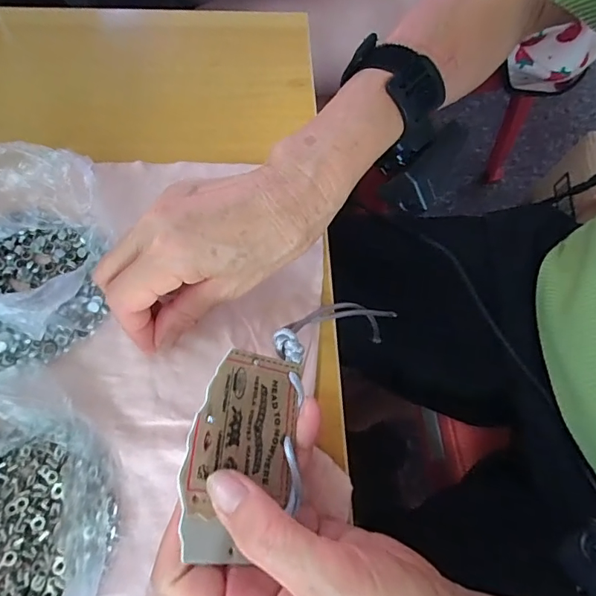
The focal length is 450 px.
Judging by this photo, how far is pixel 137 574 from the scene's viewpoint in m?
0.235

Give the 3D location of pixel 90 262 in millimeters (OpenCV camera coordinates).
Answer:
(-129, -23, 274)

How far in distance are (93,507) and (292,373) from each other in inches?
4.66

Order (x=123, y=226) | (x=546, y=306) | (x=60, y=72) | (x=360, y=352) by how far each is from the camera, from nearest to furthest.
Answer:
(x=123, y=226)
(x=60, y=72)
(x=546, y=306)
(x=360, y=352)

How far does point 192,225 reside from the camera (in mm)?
215

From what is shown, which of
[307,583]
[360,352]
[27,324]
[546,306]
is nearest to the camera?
[307,583]

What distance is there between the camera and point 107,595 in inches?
9.12

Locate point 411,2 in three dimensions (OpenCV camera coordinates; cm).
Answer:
(14.2, -37.2, 52.7)

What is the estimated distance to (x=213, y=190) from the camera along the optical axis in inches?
9.15

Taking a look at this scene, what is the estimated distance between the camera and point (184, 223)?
0.215 m

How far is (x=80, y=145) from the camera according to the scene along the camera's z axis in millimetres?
311

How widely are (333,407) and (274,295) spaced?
0.243ft

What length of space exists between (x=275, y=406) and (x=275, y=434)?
12mm

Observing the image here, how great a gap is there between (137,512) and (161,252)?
134 mm

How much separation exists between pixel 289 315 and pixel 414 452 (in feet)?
1.784

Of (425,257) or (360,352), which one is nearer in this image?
(425,257)

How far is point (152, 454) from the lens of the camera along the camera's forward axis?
25.0cm

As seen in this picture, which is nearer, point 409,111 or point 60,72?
point 409,111

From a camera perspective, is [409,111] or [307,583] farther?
[409,111]

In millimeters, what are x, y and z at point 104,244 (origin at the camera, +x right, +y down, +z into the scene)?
(-122, -35, 276)

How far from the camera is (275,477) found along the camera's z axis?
0.221m

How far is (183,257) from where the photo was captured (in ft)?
0.700

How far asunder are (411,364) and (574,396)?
0.438 feet
